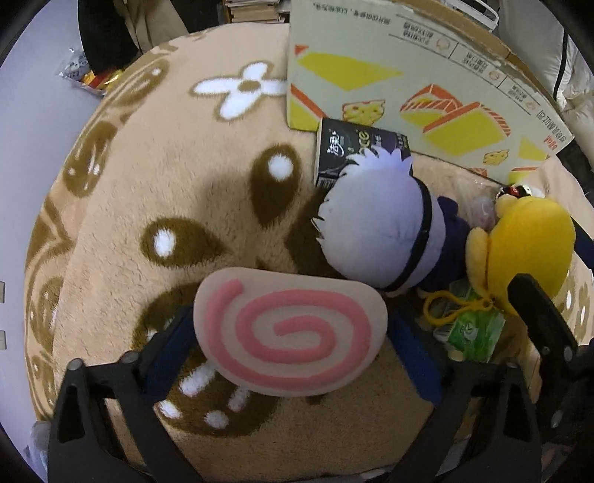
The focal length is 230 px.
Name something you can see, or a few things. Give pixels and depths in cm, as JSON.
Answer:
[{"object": "plush tan rug", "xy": [156, 178], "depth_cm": 14.4}, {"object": "dark box", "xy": [356, 148], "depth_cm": 13.0}, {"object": "pink spiral", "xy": [287, 330], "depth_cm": 7.9}]

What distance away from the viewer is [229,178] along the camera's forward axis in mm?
143

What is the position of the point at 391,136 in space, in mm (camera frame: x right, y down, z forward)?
(66, -72, 134)

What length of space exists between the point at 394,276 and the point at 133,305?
0.163 m

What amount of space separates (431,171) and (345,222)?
0.108m

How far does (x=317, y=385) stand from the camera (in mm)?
77

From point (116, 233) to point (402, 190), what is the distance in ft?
0.625

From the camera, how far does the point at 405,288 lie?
0.117 m

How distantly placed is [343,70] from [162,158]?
14.3 centimetres

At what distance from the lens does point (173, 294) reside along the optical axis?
0.126 metres

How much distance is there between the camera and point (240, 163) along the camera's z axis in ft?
0.477

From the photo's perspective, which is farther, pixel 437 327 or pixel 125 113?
pixel 125 113

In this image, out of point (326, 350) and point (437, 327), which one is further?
point (437, 327)

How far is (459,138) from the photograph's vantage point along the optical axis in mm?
125

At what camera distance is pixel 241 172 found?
0.144 metres

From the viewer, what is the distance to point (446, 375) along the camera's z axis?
2.19 inches

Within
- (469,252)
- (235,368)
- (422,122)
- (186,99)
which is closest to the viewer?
(235,368)

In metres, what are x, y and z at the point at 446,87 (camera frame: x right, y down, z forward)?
(0.089, -0.090, 0.088)
